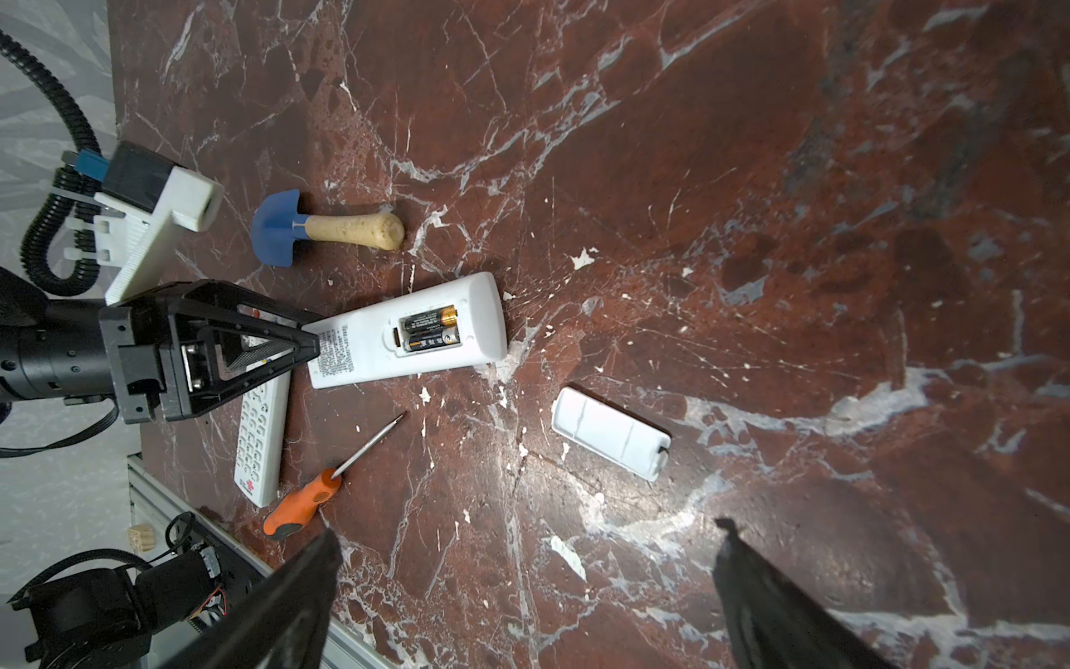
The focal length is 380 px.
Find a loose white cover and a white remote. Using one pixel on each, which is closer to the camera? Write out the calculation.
Loose white cover: at (612, 432), depth ≈ 19.7 cm
White remote: at (371, 348), depth ≈ 25.9 cm
Comparison: 19.7 < 25.9
Answer: loose white cover
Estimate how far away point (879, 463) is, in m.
0.15
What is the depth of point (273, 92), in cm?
32.8
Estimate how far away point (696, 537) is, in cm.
18.3
